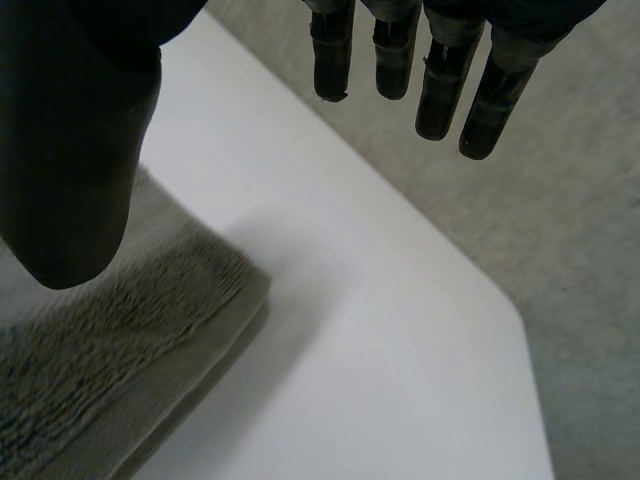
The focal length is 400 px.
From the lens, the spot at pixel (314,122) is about 58.5cm away.
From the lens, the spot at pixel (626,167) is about 49.6cm away.
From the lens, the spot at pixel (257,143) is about 45.0cm away.
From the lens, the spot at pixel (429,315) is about 41.0cm away.
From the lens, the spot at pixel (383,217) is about 51.8cm away.
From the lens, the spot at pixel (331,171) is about 51.4cm away.
